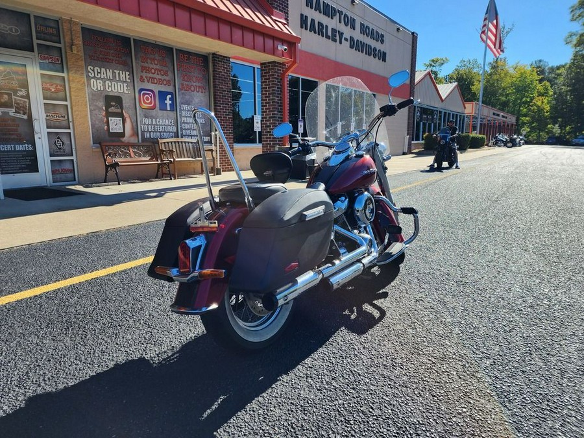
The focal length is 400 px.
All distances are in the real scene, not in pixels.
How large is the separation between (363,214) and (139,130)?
866cm

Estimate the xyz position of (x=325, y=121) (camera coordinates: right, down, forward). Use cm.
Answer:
(32, -92, 375)

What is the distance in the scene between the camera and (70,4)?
6727 mm

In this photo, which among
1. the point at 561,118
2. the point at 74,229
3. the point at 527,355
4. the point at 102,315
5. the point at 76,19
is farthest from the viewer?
the point at 561,118

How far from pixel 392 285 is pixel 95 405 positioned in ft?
7.91

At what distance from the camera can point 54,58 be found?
335 inches

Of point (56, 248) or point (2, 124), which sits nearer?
point (56, 248)

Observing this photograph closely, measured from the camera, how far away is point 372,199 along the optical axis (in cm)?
323

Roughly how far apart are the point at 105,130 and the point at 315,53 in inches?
389

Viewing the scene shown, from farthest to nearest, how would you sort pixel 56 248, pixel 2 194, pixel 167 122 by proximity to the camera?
pixel 167 122
pixel 2 194
pixel 56 248

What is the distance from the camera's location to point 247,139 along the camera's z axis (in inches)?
528

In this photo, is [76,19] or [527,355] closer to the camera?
[527,355]

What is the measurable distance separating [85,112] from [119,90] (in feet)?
3.50

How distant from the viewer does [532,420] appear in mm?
1818

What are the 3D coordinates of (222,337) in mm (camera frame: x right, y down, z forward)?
(-387, 666, 2227)

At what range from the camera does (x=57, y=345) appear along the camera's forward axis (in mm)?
2408

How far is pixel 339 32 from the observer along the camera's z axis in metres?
17.7

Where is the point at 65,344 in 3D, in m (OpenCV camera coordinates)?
(-1.39, 0.76, 2.43)

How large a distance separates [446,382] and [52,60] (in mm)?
9670

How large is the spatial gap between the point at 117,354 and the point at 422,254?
316cm

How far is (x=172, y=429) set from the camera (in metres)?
1.75

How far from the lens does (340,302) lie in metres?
3.11

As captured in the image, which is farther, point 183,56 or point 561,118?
point 561,118
